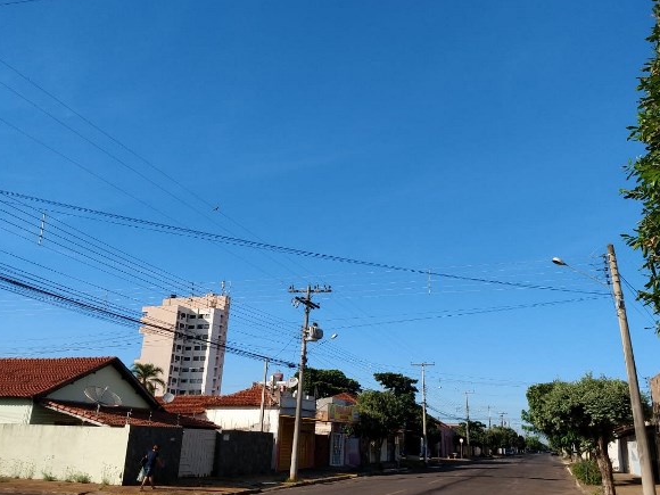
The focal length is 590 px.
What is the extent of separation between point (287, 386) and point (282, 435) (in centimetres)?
1066

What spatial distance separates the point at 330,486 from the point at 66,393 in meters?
13.5

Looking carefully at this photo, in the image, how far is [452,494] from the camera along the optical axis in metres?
23.7

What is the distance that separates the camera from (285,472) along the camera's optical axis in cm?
3586

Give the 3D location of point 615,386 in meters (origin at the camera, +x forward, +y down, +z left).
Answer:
(25.87, 6.09, -12.53)

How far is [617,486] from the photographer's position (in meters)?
29.0

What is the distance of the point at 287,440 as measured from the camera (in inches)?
1536

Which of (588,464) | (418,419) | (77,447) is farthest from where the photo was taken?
(418,419)

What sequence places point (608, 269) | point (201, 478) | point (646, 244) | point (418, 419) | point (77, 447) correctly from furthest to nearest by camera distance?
point (418, 419) → point (201, 478) → point (77, 447) → point (608, 269) → point (646, 244)

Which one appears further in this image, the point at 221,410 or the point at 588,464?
the point at 221,410

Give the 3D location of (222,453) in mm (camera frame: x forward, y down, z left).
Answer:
(30290, 10426, 5441)

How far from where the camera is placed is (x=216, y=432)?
30.5 m

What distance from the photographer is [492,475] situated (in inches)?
1643

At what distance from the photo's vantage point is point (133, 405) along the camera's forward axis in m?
33.3

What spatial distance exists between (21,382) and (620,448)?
131 ft

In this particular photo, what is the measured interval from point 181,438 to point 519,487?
16.7m

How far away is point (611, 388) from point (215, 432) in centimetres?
1901

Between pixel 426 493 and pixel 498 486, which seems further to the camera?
pixel 498 486

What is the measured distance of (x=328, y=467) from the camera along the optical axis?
1748 inches

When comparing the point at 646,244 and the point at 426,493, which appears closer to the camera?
the point at 646,244

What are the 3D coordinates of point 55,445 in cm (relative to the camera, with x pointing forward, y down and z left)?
(2419, 796, 1106)

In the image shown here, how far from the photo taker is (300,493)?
23.5 m

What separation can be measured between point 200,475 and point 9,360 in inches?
545
